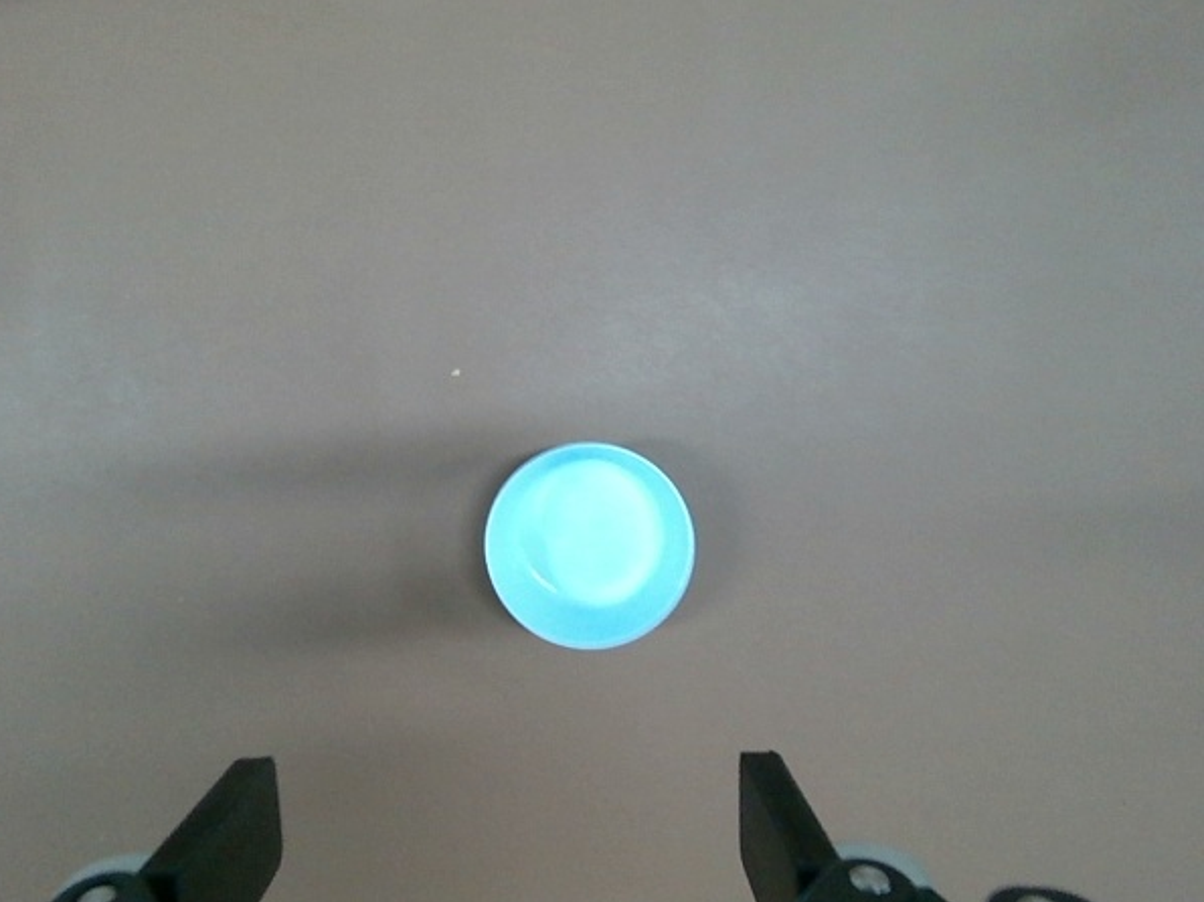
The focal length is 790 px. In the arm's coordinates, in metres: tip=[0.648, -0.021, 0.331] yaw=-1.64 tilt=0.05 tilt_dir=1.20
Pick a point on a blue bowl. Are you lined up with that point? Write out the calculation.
Blue bowl: at (589, 536)
Where the gripper would land: (563, 527)
Offset right in the picture ≈ 0.016 m
Offset up in the picture ≈ -0.006 m
Picture right, in the arm's axes = (cos(yaw), sin(yaw)) = (cos(-1.64), sin(-1.64)) = (-0.069, -0.998)
Picture up, in the arm's axes = (-sin(yaw), cos(yaw)) = (0.998, -0.069)
Move = offset right * picture right + offset up * picture up = 0.016 * (-0.069, -0.998) + (-0.006) * (0.998, -0.069) = (-0.007, -0.016) m
Target = tip + move = (0.648, -0.021) + (-0.007, -0.016) = (0.641, -0.037) m
Length of the move = sqrt((-0.007)^2 + (-0.016)^2) = 0.017 m
Lined up (within 0.02 m)? 0.017 < 0.02, so yes
